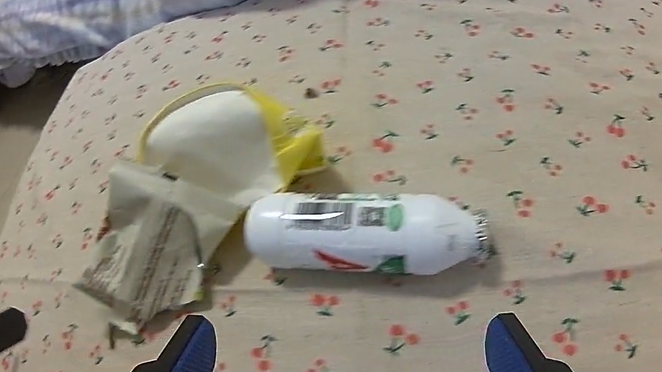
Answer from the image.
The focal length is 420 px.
Planning a pinch grasp: is the small white bottle narrower than the 1.5 cm finger gap?
Options: Yes | No
Answer: No
What is the length of the small white bottle at its widest or tallest, whichever is longer?
Options: 19 cm | 12 cm
Answer: 12 cm
Depth to the small white bottle, please.
Options: 19 cm | 9 cm
Answer: 19 cm
